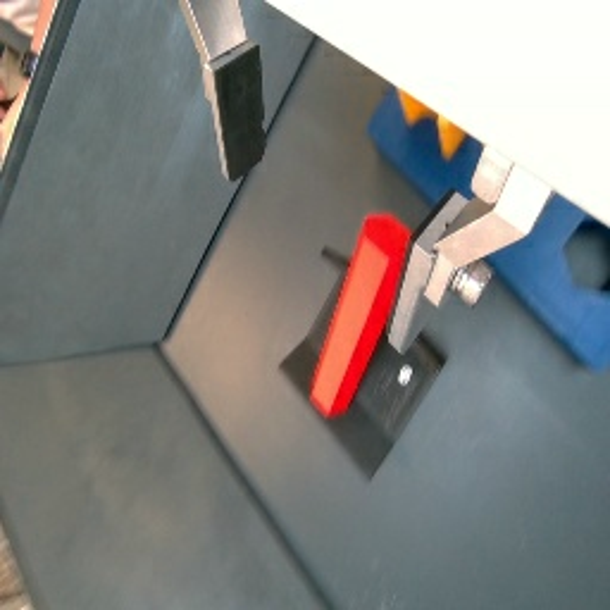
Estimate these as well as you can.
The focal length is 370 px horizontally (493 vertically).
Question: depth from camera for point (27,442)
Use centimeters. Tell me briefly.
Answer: The distance between the lens and point (27,442) is 42.1 centimeters.

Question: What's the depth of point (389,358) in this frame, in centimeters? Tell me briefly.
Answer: The z-distance from the camera to point (389,358) is 35.9 centimeters.

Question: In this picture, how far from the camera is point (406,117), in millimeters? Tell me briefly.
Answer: From the lens, point (406,117) is about 317 millimeters away.

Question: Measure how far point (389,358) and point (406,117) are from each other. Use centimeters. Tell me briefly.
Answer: As the crow flies, point (389,358) to point (406,117) is 16.5 centimeters.

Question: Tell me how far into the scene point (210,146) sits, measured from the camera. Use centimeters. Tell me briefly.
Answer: The depth of point (210,146) is 42.1 centimeters.

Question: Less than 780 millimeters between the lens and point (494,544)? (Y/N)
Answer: Y

